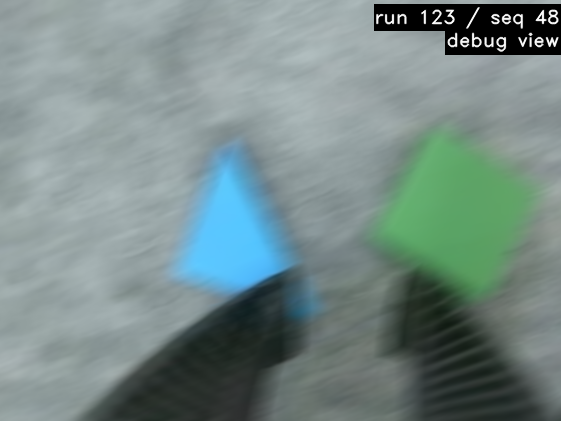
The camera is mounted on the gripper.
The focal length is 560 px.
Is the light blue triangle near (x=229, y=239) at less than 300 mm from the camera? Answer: yes
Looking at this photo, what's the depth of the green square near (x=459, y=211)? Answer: 146 mm
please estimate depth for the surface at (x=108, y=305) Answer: 140 mm
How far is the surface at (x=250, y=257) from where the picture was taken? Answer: 139 mm
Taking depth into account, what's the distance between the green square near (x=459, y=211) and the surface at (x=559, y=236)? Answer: 39 mm
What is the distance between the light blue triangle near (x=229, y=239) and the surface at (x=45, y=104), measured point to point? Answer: 56 mm
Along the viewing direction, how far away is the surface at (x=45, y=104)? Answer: 144 mm
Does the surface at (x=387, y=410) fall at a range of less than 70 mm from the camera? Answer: no
